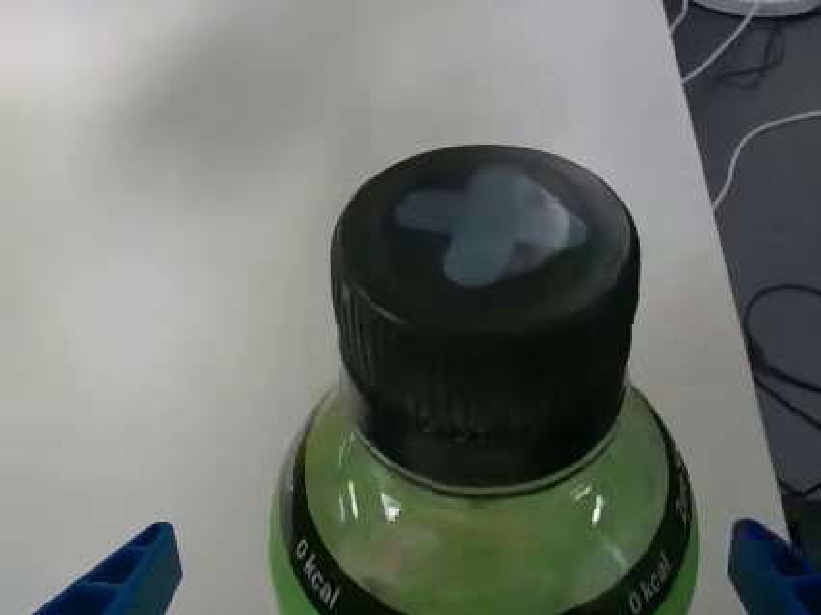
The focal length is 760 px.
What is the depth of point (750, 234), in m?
1.559
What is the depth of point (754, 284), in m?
1.462
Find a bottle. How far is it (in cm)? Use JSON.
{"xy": [482, 552], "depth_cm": 8.5}
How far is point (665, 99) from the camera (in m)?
0.486
